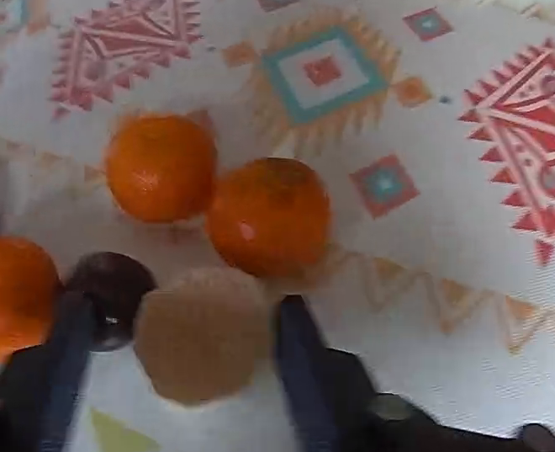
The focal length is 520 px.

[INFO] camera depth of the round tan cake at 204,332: 11.4 centimeters
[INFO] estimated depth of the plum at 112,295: 12.3 centimeters
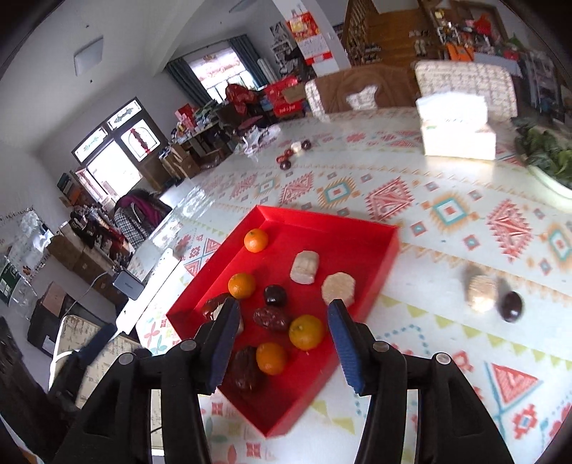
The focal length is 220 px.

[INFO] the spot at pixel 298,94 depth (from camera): 219.0 centimeters
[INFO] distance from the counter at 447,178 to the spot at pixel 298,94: 261.0 centimeters
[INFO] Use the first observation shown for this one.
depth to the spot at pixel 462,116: 17.5 centimeters
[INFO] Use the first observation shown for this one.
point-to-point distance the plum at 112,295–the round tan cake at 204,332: 2.7 centimeters
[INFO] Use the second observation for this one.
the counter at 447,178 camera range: 24.8 centimeters
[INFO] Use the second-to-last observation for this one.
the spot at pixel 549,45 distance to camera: 19.3 centimeters
